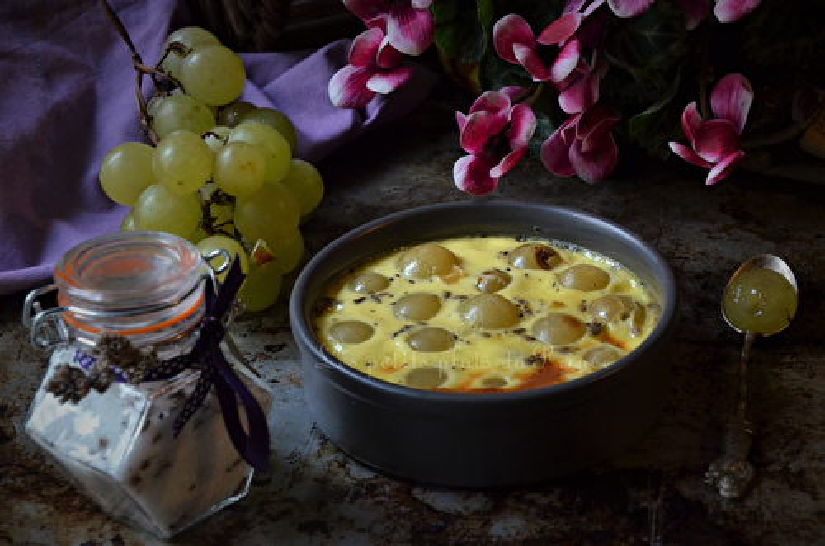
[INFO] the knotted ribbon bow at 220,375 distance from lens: 43.3 cm
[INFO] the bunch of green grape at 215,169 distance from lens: 55.7 cm
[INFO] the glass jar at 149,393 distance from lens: 43.1 cm
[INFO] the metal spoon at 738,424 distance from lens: 47.8 cm
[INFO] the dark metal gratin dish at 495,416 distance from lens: 43.8 cm
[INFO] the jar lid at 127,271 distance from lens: 43.2 cm
